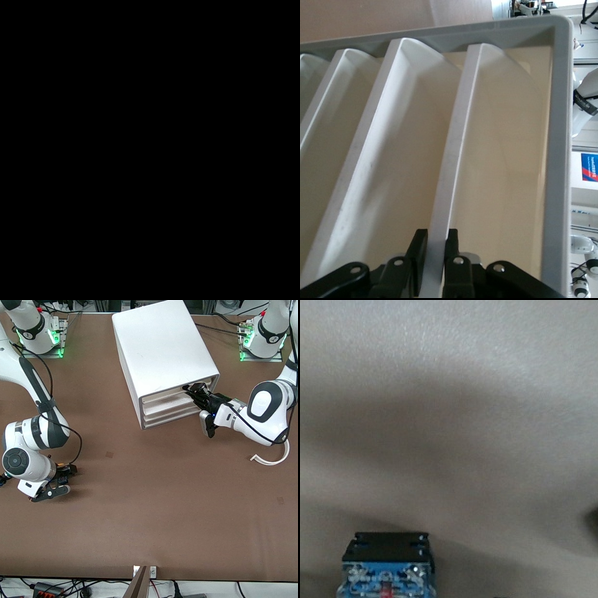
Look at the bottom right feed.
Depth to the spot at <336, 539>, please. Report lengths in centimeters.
About 15.7 cm.
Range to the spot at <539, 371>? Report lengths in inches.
About 5.9 in.
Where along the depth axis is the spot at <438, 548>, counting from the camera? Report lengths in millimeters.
It's about 160 mm away.
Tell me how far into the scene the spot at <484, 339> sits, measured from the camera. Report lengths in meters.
Depth: 0.146 m.
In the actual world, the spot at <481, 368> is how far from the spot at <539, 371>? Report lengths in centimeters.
My estimate is 2.2 cm.
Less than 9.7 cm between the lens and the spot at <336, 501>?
no
